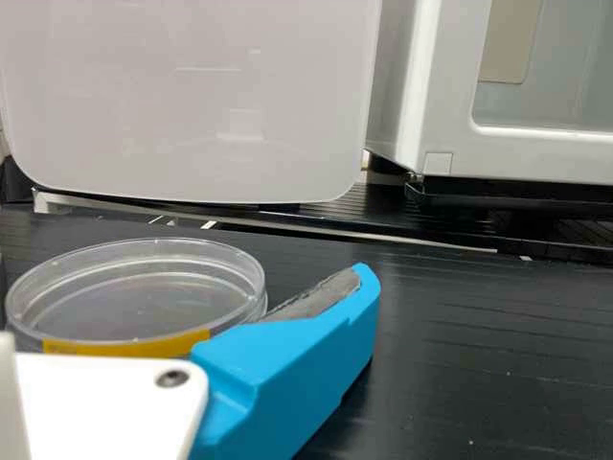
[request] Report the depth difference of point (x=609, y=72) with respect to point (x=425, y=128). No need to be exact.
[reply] By about 22 cm.
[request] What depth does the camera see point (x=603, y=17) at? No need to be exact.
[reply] 49 cm from the camera.
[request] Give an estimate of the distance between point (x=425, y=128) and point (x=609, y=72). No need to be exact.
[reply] Around 36 cm, point to point.
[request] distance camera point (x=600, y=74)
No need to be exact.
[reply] Maybe 50 cm.
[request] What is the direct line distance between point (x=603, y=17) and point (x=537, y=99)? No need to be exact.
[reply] About 11 cm.
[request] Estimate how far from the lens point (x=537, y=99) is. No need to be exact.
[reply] Approximately 53 cm.
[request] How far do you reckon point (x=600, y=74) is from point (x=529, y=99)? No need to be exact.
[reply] Somewhere around 8 cm.
